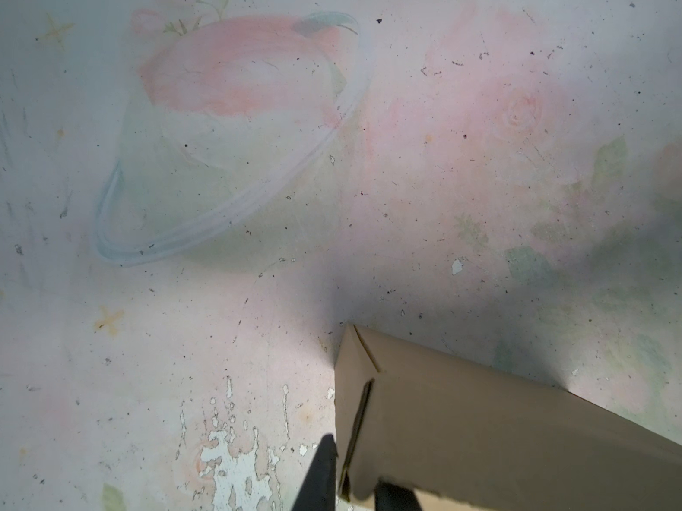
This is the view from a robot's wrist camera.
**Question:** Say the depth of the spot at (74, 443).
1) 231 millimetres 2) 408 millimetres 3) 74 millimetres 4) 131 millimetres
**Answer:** 1

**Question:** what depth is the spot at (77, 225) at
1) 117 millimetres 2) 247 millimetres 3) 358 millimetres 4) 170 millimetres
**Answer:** 2

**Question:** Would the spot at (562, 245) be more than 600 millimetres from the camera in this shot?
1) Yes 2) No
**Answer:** 2

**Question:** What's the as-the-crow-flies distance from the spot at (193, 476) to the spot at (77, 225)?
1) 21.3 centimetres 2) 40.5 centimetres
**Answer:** 1

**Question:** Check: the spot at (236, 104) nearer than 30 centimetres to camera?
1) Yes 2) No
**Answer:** 1

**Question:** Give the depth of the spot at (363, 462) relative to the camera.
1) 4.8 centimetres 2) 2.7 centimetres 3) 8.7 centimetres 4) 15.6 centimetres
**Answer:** 3

